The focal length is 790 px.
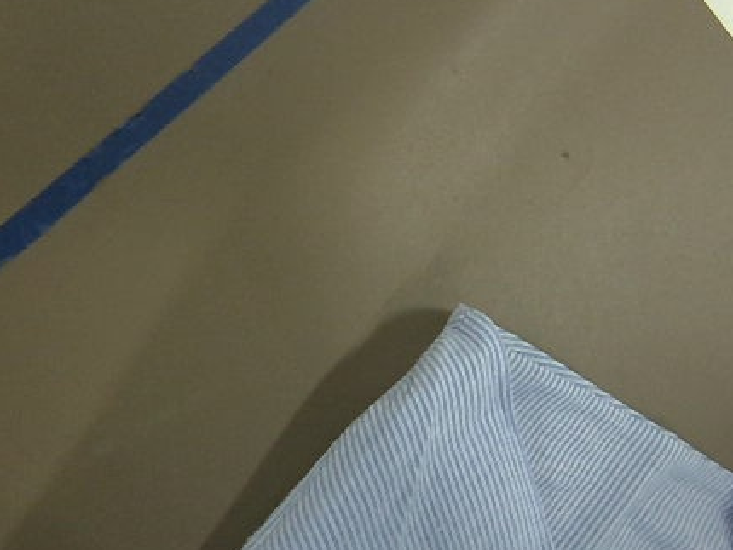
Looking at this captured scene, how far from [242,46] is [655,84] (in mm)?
188

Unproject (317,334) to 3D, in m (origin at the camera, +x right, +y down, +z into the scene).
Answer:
(-0.017, 0.021, 0.277)

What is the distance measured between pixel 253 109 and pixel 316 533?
144 millimetres

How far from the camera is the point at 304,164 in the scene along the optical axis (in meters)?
0.28

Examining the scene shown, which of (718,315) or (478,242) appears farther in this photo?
(718,315)

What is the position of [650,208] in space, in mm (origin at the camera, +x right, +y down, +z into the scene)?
(122, -29, 343)

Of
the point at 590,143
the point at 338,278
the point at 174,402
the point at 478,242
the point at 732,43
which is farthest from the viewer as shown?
the point at 732,43

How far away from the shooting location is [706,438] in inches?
13.52

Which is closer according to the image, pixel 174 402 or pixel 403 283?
pixel 174 402

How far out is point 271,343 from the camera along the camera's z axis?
0.27 m

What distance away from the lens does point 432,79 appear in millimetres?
306

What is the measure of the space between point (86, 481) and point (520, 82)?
0.22 metres

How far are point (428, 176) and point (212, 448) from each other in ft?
0.42

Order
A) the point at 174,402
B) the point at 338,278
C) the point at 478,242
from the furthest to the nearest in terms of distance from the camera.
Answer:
the point at 478,242
the point at 338,278
the point at 174,402

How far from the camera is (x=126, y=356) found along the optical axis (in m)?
0.25

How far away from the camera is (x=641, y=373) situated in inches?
13.11

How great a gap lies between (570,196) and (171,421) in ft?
0.59

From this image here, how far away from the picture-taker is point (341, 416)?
27.9 cm

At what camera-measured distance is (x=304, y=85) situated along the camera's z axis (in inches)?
11.18

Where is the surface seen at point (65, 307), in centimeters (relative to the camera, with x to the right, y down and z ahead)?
(-9.3, 1.0, 24.5)

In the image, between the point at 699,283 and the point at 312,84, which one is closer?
the point at 312,84

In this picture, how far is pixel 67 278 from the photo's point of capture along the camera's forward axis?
24.6cm

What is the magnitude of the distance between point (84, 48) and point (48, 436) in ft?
0.41
